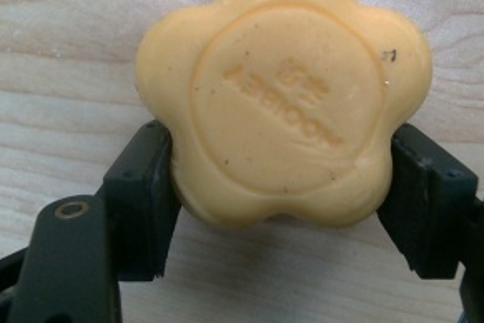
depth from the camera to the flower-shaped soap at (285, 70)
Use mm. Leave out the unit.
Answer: 67
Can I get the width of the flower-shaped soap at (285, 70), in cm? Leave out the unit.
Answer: 5.8
